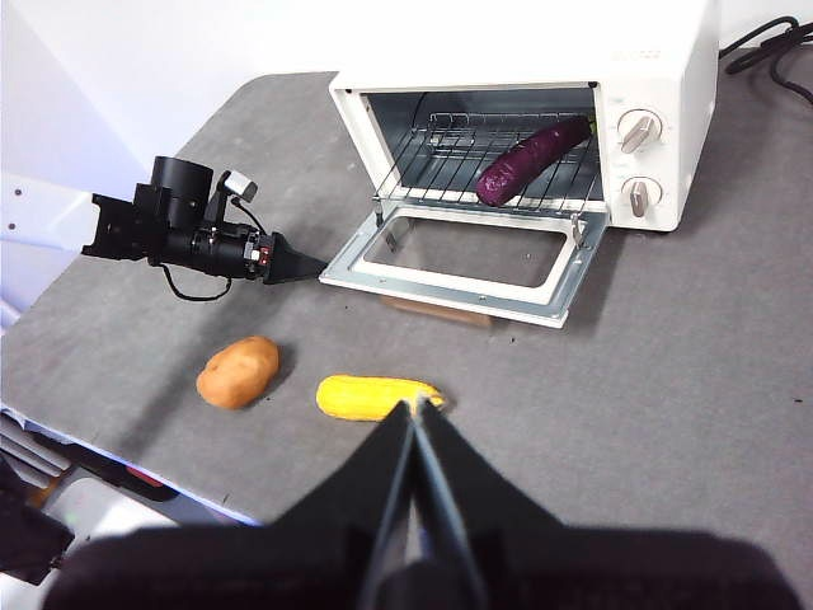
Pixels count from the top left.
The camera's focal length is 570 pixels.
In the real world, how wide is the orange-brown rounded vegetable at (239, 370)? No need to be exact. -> 9 cm.
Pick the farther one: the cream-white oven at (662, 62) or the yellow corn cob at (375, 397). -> The yellow corn cob.
